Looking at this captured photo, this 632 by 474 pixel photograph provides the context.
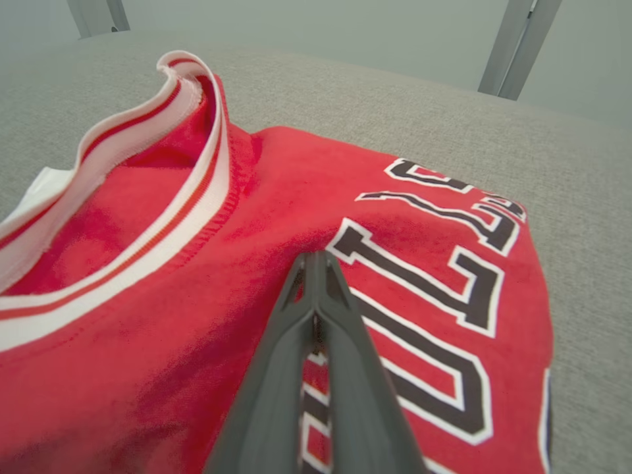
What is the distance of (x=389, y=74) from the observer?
34.2 cm

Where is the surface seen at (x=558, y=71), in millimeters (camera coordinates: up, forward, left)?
(277, 544, -405)

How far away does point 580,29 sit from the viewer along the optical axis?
0.496 meters

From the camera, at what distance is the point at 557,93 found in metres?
0.564

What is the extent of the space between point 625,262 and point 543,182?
6.4 centimetres

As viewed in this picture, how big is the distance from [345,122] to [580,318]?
187 mm

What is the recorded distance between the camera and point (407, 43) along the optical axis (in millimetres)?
613

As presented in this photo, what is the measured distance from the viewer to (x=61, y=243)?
13.6 cm

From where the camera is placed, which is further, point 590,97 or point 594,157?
point 590,97

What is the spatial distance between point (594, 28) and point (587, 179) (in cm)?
46.5

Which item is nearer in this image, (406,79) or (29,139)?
(29,139)

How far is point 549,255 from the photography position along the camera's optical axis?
0.543 ft

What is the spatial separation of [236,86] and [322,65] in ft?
0.365

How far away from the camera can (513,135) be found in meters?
0.249

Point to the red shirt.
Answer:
[178, 296]

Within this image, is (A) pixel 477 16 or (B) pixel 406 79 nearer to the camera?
(B) pixel 406 79

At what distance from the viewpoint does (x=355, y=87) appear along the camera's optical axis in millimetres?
304

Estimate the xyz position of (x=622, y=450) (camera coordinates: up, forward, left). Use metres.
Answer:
(-0.075, 0.111, -0.107)
